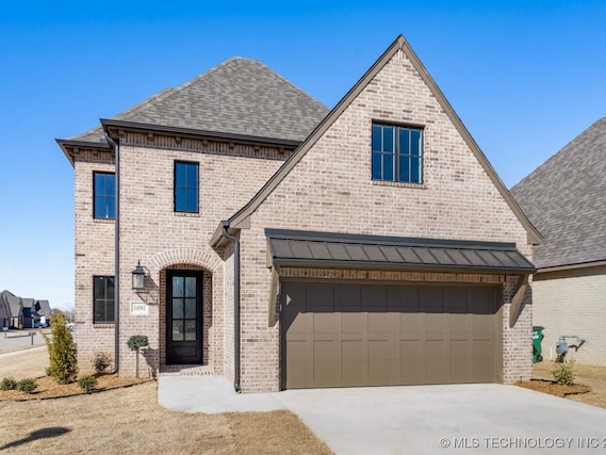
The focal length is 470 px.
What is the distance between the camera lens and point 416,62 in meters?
11.6

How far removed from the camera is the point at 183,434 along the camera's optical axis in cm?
690

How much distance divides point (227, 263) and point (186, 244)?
5.01 ft

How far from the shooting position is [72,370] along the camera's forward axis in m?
11.0

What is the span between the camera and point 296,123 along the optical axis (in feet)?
47.1

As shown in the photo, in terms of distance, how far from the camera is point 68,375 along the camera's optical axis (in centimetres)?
1089

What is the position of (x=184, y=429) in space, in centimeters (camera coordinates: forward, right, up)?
(711, -182, -311)

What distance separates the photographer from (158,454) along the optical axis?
605 cm

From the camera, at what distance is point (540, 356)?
16867mm

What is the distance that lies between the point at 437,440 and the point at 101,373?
8946 mm

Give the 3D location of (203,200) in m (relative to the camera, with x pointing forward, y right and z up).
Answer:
(12.80, -2.74, 0.74)

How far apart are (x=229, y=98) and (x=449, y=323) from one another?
357 inches

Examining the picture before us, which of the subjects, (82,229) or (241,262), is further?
(82,229)

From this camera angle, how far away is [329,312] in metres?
10.6

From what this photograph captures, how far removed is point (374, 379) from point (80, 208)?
30.2ft

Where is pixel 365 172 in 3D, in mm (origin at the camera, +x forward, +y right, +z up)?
(11125, 1494, 1320)

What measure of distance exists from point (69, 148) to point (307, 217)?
7398 millimetres

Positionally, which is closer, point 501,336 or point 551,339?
point 501,336

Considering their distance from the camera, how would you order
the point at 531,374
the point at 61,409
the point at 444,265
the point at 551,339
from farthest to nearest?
the point at 551,339
the point at 531,374
the point at 444,265
the point at 61,409

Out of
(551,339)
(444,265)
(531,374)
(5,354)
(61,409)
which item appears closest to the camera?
(61,409)

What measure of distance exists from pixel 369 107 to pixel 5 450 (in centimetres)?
953

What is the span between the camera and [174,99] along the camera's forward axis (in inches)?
530

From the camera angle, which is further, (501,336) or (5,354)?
(5,354)
